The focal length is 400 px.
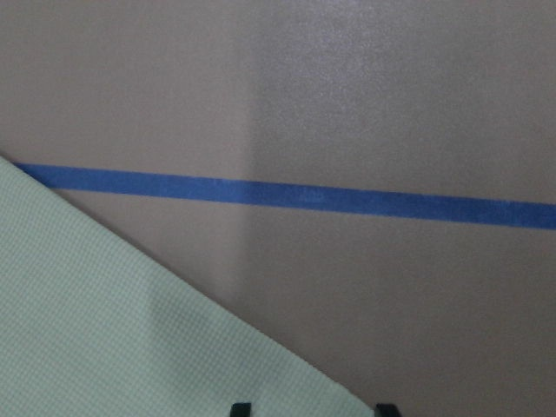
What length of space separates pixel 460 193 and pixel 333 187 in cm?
5.0

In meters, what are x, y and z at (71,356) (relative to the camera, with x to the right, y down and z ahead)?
(-0.085, 0.061, 0.164)

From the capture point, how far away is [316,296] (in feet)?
0.528

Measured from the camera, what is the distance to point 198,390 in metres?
0.157

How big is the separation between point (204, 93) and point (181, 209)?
0.169 ft

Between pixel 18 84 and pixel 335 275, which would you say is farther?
pixel 18 84

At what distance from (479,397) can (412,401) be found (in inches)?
0.98

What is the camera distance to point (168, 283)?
0.538 feet

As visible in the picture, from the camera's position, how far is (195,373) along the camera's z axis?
0.158 m

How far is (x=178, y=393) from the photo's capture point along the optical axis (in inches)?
6.20

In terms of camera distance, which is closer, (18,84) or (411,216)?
(411,216)

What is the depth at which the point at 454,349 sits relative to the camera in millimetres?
154

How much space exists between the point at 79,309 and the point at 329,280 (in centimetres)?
10.5

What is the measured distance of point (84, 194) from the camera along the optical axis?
0.175 m

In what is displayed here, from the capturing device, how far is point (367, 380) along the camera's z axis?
15.6 cm

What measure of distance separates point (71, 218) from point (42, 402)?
76 millimetres

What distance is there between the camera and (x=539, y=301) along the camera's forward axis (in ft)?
0.503

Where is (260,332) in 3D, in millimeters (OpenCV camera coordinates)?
(-7, 50, 159)

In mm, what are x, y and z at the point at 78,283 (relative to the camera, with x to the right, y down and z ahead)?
(-85, 32, 169)

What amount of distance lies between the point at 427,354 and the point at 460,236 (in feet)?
0.156
